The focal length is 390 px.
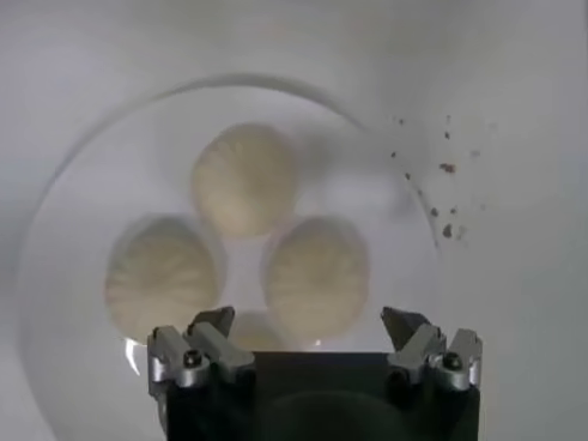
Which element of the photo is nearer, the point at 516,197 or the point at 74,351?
the point at 74,351

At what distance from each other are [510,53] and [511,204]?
134mm

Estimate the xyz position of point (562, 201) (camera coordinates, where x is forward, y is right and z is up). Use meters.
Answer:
(0.343, 0.236, 0.016)

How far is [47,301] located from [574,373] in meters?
0.426

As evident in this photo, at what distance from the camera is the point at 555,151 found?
1.133 feet

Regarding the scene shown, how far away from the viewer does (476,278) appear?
33.0 centimetres

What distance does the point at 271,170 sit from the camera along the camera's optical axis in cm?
30.7

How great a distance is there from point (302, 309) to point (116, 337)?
0.141 meters

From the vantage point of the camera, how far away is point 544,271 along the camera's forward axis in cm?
33.8

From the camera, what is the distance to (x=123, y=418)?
283 mm

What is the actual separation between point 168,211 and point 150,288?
59 mm

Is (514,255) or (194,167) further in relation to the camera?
(514,255)

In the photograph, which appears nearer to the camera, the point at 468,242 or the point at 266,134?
the point at 266,134

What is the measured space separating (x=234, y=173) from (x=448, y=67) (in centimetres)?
20.6

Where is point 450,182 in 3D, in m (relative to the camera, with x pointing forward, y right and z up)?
(0.333, 0.133, 0.032)

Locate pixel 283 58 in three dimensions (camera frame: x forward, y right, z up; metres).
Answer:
(0.320, -0.009, 0.132)

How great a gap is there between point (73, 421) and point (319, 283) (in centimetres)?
20.1

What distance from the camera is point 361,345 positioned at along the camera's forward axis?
1.021 ft

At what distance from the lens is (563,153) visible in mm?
346

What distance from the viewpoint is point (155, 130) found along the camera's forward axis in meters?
0.286

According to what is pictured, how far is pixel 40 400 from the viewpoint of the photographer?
26.8 cm
